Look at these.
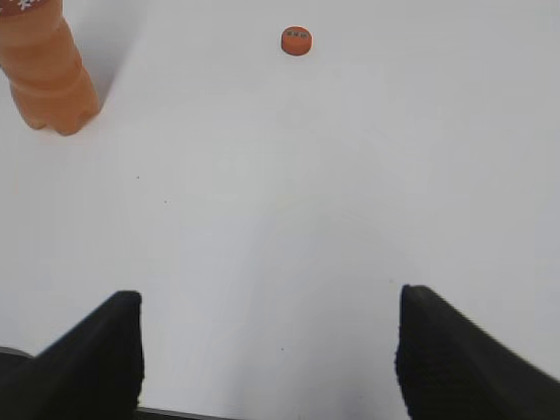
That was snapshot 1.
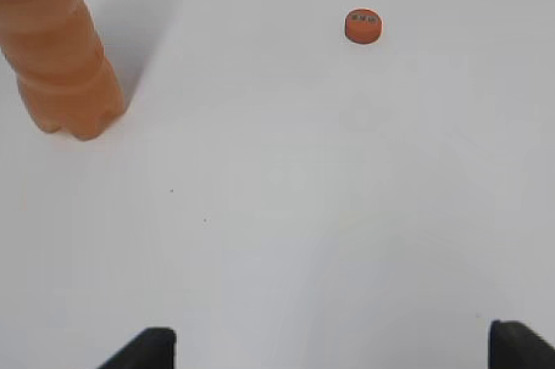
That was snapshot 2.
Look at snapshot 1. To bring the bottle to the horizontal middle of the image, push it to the right.
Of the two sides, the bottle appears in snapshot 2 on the left.
